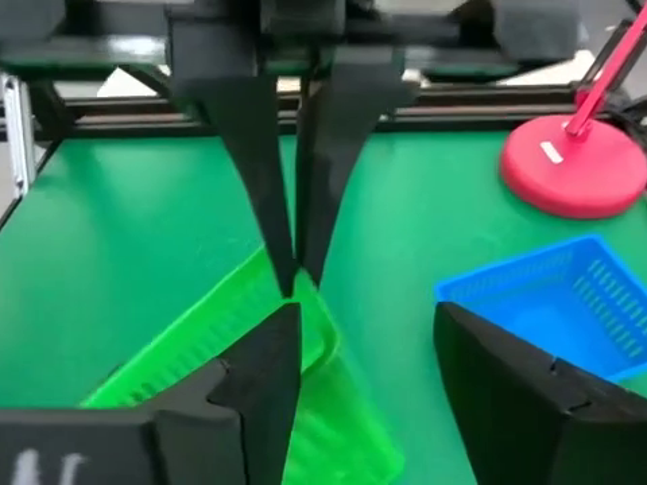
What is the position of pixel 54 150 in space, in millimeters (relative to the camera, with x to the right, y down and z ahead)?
(-362, -124, 587)

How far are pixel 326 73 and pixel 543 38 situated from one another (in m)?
0.067

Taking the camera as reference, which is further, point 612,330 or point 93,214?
point 93,214

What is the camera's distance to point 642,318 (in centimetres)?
33.2

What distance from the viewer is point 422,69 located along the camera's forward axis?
0.147 metres

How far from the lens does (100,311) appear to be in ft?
1.382

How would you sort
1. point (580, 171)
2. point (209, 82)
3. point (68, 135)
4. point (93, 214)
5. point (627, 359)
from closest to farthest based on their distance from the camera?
point (209, 82) → point (627, 359) → point (580, 171) → point (93, 214) → point (68, 135)

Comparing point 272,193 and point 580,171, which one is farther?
point 580,171

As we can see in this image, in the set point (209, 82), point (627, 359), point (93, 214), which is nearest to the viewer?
point (209, 82)

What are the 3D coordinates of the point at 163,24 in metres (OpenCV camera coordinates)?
(-0.047, -0.063, 0.128)

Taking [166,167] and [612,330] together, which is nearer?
[612,330]

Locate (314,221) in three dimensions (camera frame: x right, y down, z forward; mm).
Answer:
(-3, -7, 146)

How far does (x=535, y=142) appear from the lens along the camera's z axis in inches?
19.16

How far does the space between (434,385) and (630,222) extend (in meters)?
0.274

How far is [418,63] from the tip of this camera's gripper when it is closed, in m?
0.089

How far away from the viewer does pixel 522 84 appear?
1.904 feet

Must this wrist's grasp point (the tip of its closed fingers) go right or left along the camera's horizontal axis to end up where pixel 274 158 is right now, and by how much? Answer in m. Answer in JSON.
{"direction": "left", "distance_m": 0.026}

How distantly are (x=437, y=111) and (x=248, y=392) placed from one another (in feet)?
1.814

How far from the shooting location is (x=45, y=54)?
0.118 m

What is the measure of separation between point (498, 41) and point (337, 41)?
0.159 feet

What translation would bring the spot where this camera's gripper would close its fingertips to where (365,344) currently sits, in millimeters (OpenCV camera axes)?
(26, 69, 272)

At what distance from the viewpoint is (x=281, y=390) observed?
0.079m

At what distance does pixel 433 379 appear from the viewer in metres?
0.357

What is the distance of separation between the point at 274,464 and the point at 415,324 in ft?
1.075

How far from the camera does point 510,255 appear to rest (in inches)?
16.78

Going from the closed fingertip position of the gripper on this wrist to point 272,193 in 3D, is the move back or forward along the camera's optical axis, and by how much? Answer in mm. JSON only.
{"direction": "forward", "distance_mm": 31}

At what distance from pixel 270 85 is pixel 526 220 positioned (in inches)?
15.65
